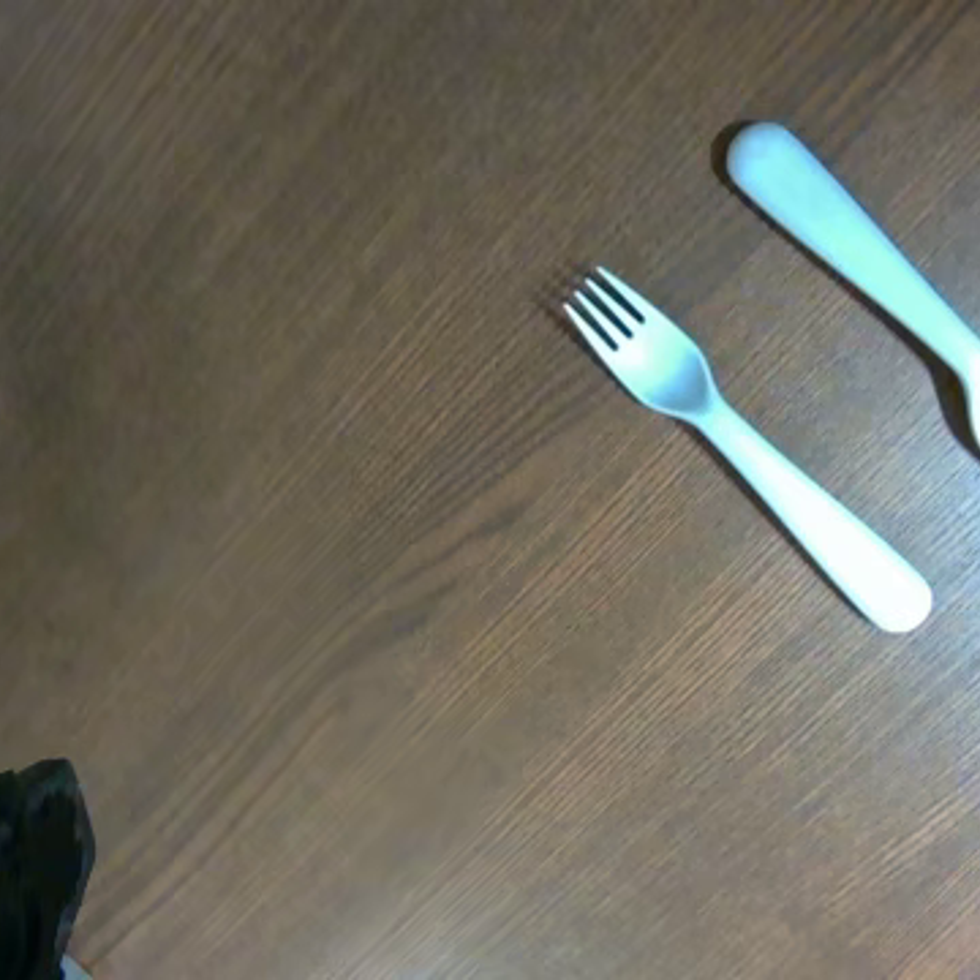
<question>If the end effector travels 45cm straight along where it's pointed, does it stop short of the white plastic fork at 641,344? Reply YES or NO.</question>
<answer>NO</answer>
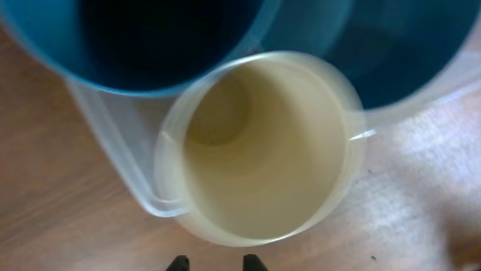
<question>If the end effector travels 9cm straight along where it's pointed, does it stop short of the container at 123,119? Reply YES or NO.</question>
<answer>YES</answer>
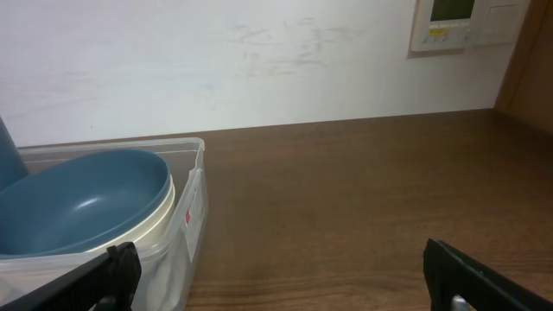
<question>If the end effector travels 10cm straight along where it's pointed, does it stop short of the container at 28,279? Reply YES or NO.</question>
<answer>NO</answer>
